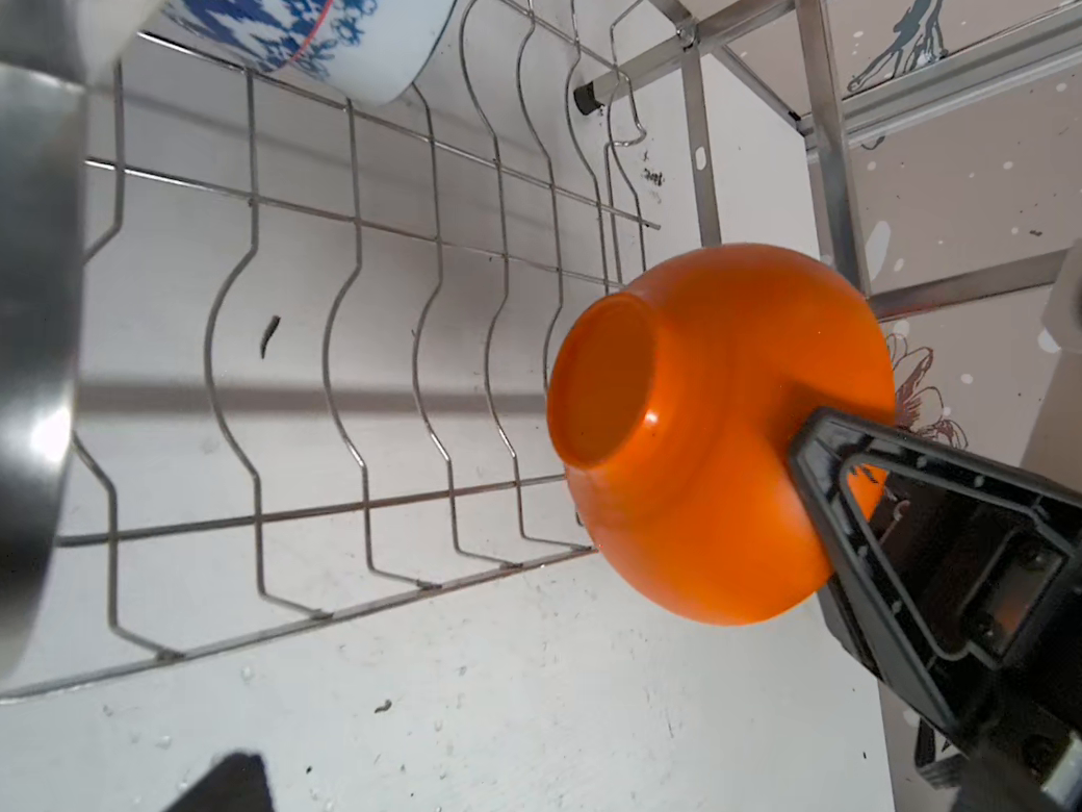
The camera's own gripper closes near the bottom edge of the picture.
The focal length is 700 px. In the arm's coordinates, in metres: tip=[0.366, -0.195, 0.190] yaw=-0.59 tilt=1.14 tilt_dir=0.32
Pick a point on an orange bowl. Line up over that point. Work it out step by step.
Orange bowl: at (705, 358)
Going straight down, the gripper lands at: (91, 714)
Error right in the picture: about 0.062 m
Error up in the picture: about 0.080 m
Picture right, in the arm's axes = (cos(yaw), sin(yaw)) = (cos(-0.59), sin(-0.59)) = (0.831, -0.556)
Picture up, in the arm's axes = (-sin(yaw), cos(yaw)) = (0.556, 0.831)
Move = error right * picture right + error up * picture up = 0.062 * (0.831, -0.556) + 0.080 * (0.556, 0.831) = (0.096, 0.032) m
New position = tip + move = (0.366, -0.195) + (0.096, 0.032) = (0.462, -0.163) m
Length of the move = sqrt(0.096^2 + 0.032^2) = 0.101 m
Lined up already (within 0.02 m)? 0.101 >= 0.02, so no
